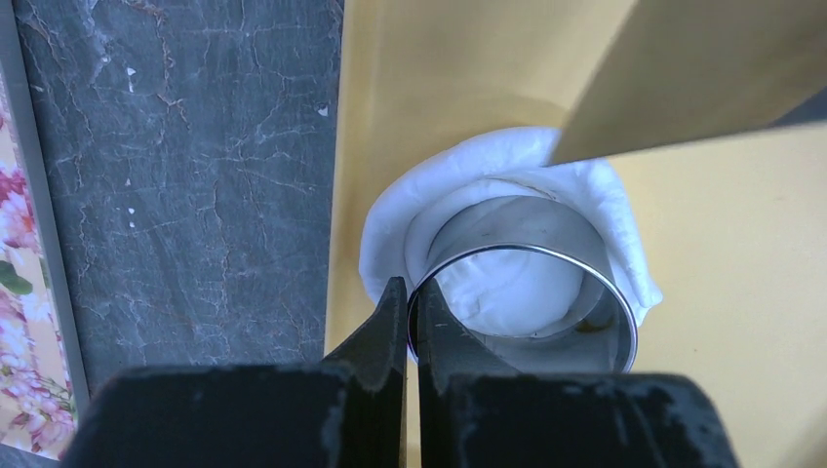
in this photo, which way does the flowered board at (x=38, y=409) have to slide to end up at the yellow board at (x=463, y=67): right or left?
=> Right.
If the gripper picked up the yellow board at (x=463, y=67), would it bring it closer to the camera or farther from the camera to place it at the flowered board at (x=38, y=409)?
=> Farther.
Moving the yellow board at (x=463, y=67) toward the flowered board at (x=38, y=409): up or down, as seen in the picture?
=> Down.
